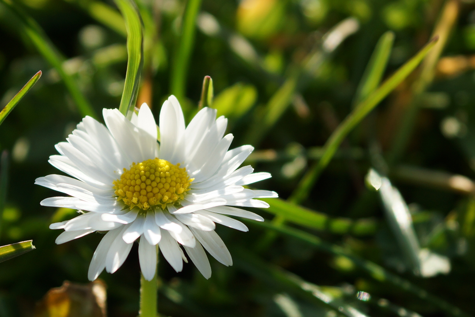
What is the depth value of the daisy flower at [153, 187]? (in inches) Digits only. 2.3
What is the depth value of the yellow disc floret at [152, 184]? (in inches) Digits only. 2.3
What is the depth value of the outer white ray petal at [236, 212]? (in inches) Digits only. 2.1
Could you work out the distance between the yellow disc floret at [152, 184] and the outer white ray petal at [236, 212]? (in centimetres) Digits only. 1.0
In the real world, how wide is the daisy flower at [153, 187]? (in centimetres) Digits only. 2.4
